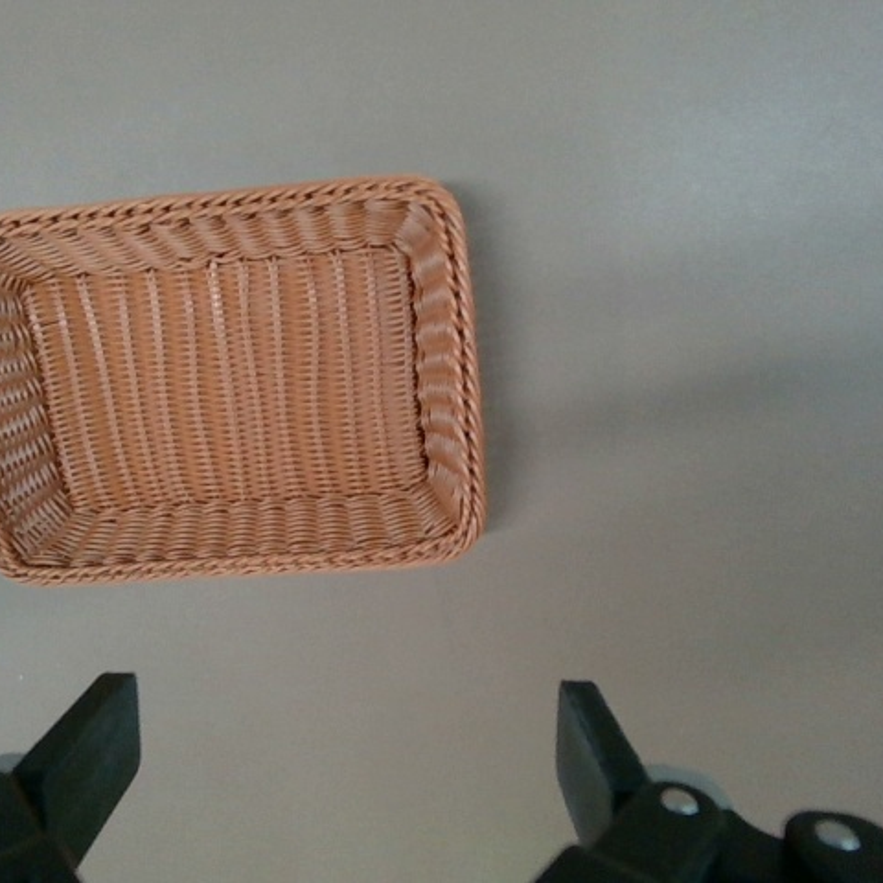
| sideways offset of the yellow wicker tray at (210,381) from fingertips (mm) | left: 121 |
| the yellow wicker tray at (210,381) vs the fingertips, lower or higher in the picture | higher |
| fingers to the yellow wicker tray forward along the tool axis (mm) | 354 |
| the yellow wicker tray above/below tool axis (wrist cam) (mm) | up: 80 |
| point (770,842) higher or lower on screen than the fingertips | lower |
